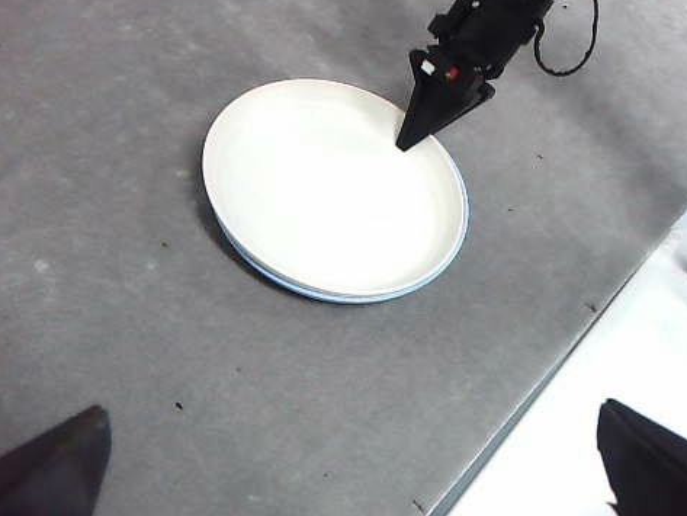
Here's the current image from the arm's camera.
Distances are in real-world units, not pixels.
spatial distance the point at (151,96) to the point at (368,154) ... 19 cm.
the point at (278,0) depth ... 66 cm.
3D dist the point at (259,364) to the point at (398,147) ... 23 cm.
